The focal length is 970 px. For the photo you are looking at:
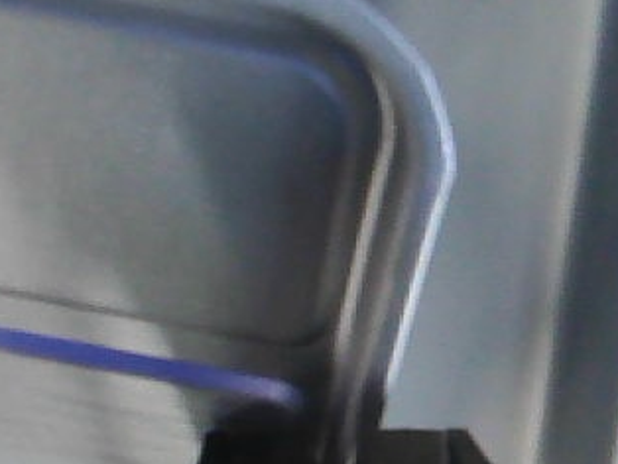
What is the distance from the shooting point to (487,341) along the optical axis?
17.1cm

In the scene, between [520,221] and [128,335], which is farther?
[520,221]

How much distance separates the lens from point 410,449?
0.104 m

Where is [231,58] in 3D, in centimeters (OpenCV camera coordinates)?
(-0.9, -2.0, 11.2)

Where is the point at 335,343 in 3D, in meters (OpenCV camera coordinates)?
(0.003, 0.013, 0.116)

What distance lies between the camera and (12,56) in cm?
11.5

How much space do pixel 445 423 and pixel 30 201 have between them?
0.087 m

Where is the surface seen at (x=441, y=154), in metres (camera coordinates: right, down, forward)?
(0.014, -0.008, 0.104)

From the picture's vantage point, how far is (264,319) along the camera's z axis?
11.9 cm

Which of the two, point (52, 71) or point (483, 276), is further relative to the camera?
point (483, 276)

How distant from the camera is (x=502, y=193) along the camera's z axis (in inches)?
6.63

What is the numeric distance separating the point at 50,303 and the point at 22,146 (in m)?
0.020

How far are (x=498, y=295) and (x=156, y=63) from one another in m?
0.082

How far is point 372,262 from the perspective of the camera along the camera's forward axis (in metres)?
0.112

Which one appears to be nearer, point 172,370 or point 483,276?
point 172,370

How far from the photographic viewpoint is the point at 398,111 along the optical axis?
10.8 centimetres

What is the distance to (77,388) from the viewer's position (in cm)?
12.6

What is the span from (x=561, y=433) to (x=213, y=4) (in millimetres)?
103

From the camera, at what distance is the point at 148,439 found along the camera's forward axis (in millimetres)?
126
